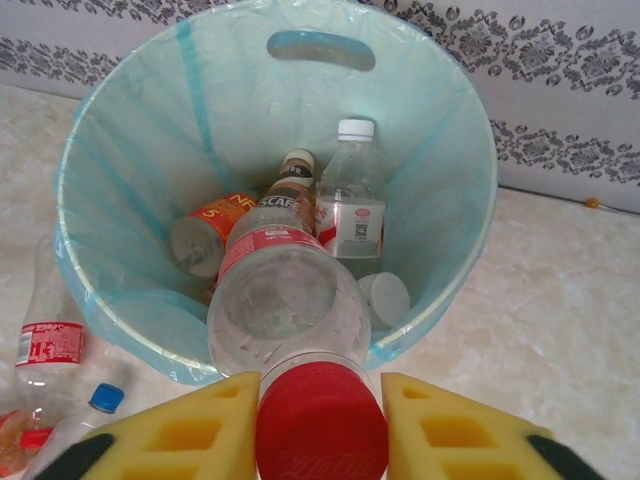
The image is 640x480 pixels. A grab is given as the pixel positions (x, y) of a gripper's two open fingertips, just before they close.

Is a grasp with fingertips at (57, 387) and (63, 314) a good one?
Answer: Yes

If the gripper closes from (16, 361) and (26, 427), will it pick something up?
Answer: No

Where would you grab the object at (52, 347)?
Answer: [[51, 319], [59, 382]]

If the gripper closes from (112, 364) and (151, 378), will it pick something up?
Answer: No

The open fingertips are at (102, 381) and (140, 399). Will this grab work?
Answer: Yes

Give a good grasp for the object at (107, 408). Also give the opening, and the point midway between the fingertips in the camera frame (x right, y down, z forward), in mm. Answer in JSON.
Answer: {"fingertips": [[103, 426], [129, 372]], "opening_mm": 62, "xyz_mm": [-236, 179, 453]}

